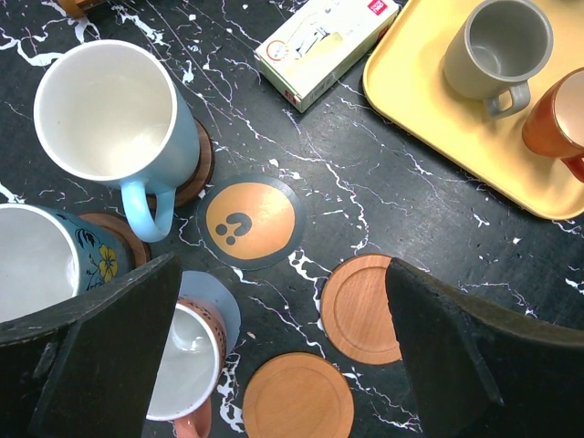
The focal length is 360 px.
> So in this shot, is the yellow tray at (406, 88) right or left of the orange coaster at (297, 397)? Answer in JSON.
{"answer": "right"}
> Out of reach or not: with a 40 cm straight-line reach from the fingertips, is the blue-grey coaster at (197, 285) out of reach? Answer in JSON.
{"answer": false}
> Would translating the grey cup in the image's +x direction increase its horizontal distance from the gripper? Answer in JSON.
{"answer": true}
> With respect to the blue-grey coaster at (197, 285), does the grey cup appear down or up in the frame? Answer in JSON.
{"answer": "up"}
